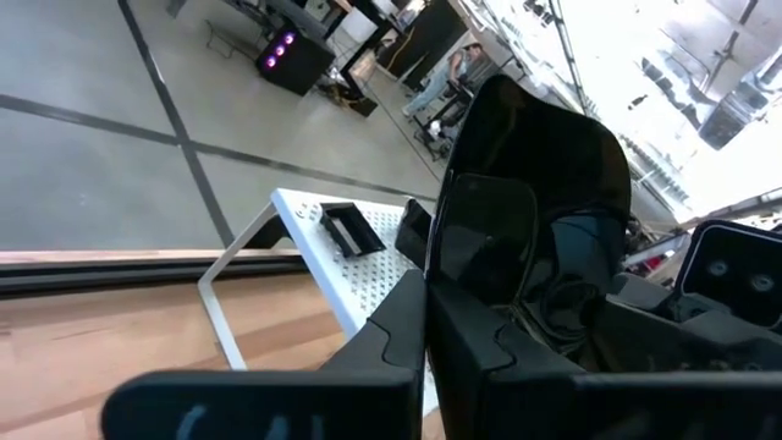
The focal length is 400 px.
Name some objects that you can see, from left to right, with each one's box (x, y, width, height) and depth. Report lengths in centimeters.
black speaker box: [255, 27, 80, 70], 328.6 cm
white perforated metal shelf: [271, 189, 166, 227], 34.6 cm
black plastic bracket: [320, 203, 66, 55], 38.0 cm
black plastic bracket: [395, 199, 36, 71], 44.8 cm

